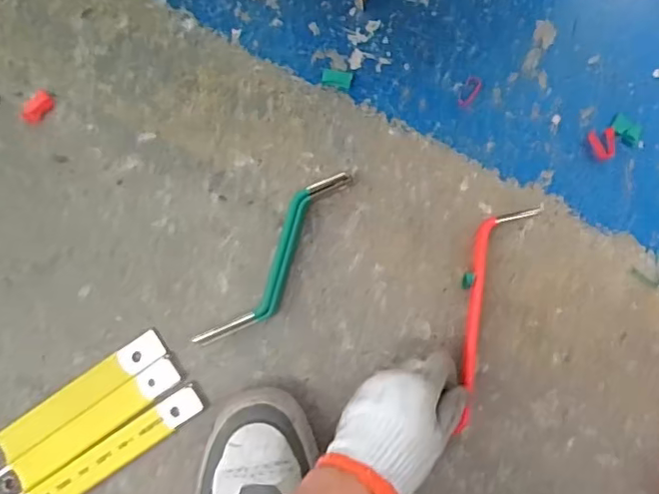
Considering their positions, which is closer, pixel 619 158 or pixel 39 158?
pixel 619 158

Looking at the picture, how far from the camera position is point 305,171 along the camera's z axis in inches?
22.54

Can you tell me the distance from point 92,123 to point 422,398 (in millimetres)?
417

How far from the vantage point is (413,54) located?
0.568 m

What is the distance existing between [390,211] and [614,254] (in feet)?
0.762

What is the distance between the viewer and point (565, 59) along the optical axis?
55.2 cm

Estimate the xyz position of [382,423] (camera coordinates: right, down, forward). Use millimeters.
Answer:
(45, 134, 452)

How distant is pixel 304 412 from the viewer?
1.829 ft

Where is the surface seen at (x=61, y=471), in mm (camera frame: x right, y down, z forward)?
(-232, 195, 570)

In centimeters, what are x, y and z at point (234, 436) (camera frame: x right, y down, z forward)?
(-7.6, 15.8, 51.8)

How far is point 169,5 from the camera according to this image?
59.5 centimetres

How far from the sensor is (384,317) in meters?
0.563

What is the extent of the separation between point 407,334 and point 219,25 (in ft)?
1.231

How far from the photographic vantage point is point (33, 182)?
60.0cm

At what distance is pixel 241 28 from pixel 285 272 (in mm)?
261

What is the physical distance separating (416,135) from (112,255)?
320 mm

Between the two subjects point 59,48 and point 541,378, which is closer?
point 541,378

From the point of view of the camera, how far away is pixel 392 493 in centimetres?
42.5

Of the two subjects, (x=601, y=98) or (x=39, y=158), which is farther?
(x=39, y=158)

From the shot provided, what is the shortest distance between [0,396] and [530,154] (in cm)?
55.5

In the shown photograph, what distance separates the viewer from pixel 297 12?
580 mm
